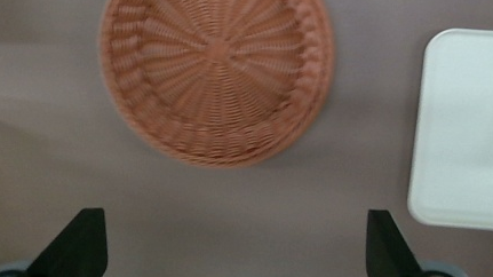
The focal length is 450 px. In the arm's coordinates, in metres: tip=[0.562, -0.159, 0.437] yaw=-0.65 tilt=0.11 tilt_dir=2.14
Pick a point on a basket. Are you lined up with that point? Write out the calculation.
Basket: at (217, 45)
Spot straight below the gripper: (295, 72)
Offset right in the picture ≈ -0.103 m
Offset up in the picture ≈ 0.035 m
Picture right, in the arm's axes = (cos(yaw), sin(yaw)) = (cos(-0.65), sin(-0.65)) = (0.796, -0.605)
Picture up, in the arm's axes = (-sin(yaw), cos(yaw)) = (0.605, 0.796)
Move = offset right * picture right + offset up * picture up = -0.103 * (0.796, -0.605) + 0.035 * (0.605, 0.796) = (-0.061, 0.090) m
Target = tip + move = (0.562, -0.159) + (-0.061, 0.090) = (0.501, -0.069) m
Length of the move = sqrt((-0.061)^2 + 0.090^2) = 0.109 m
Lined up (within 0.02 m)? 0.109 >= 0.02, so no
